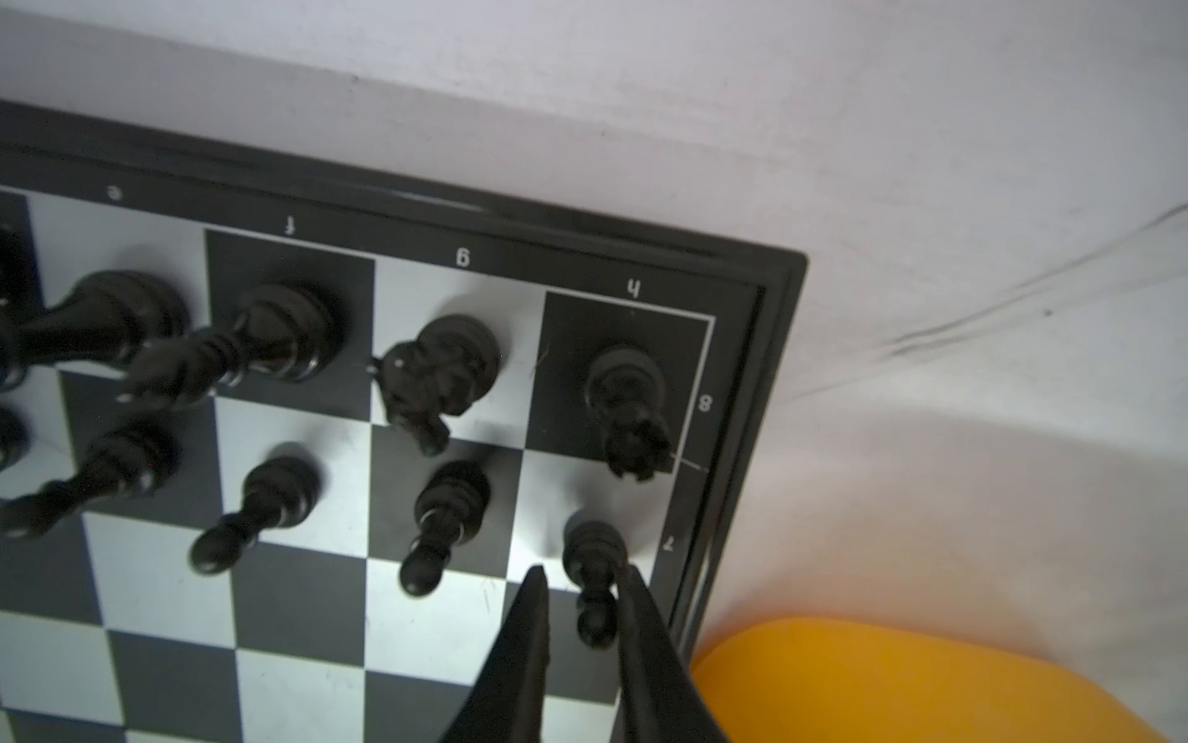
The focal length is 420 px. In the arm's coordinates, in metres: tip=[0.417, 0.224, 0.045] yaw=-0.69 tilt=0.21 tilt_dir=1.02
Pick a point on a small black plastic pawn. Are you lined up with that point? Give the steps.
Small black plastic pawn: pixel (596, 550)
Spot straight below the gripper: (574, 589)
Gap right in the image ≈ 0.006 m
Gap up in the image ≈ 0.007 m
Image right, in the arm's axes = (cos(yaw), sin(yaw)) = (cos(-0.69), sin(-0.69)) = (0.771, -0.637)
Image up, in the arm's axes = (-sin(yaw), cos(yaw)) = (0.637, 0.771)
Move = gap right × image right + gap up × image up = 0.006 × (0.771, -0.637) + 0.007 × (0.637, 0.771) = (0.009, 0.002) m
Goal = tip + move = (0.417, 0.224) + (0.009, 0.002) = (0.426, 0.226) m
Length of the move = √(0.009² + 0.002²) = 0.009 m
Lined up (within 0.02 m)? 0.009 < 0.02, so yes
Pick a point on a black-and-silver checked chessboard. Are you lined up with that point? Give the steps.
Black-and-silver checked chessboard: pixel (291, 648)
Spot straight below the gripper: (574, 589)
Gap right in the image ≈ -0.077 m
Gap up in the image ≈ -0.030 m
Image right, in the arm's axes = (cos(yaw), sin(yaw)) = (cos(-0.69), sin(-0.69)) = (0.771, -0.637)
Image up, in the arm's axes = (-sin(yaw), cos(yaw)) = (0.637, 0.771)
Move = gap right × image right + gap up × image up = -0.077 × (0.771, -0.637) + (-0.030) × (0.637, 0.771) = (-0.078, 0.026) m
Goal = tip + move = (0.417, 0.224) + (-0.078, 0.026) = (0.339, 0.250) m
Length of the move = √((-0.078)² + 0.026²) = 0.082 m
Lined up (within 0.02 m)? 0.082 ≥ 0.02, so no
